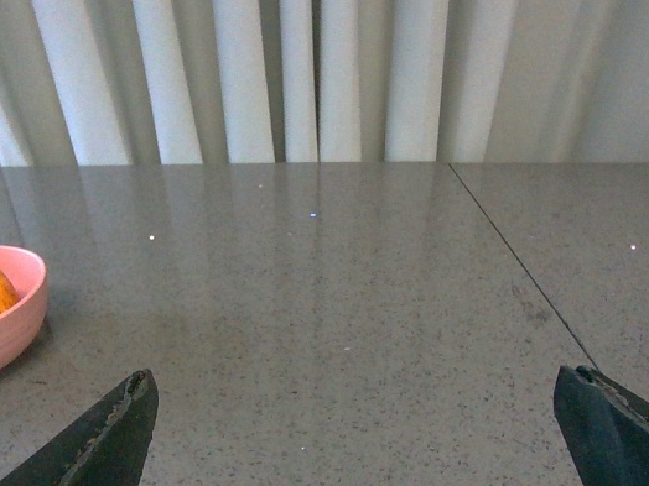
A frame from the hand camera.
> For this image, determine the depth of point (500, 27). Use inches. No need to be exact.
25 inches
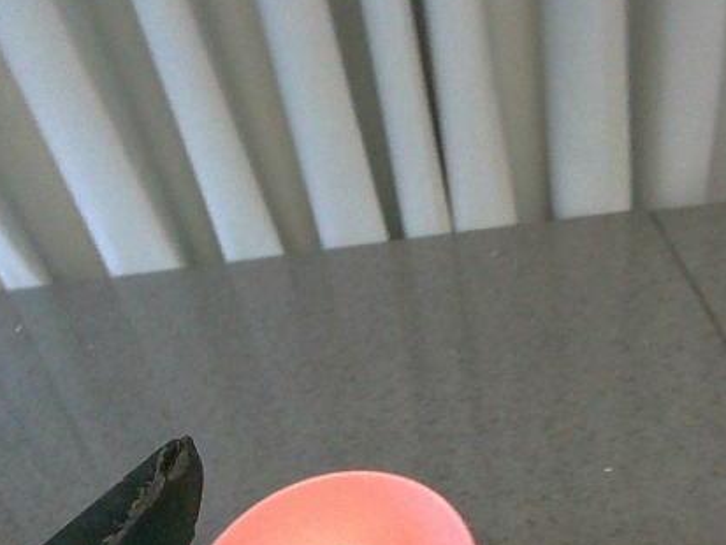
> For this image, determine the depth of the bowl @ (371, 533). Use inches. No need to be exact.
14 inches
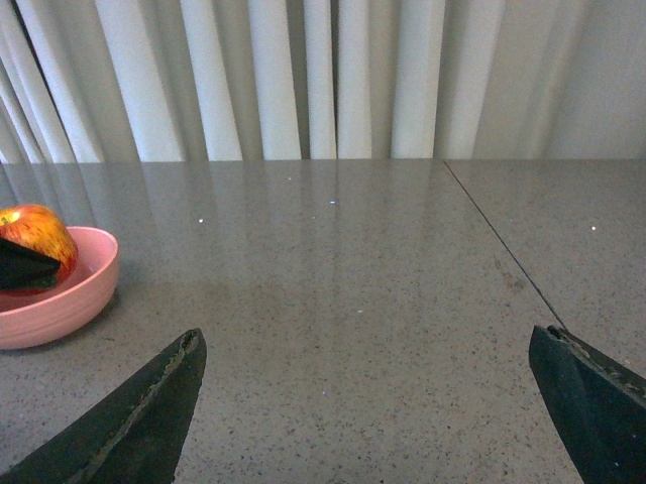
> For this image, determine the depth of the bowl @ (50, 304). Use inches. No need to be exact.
11 inches
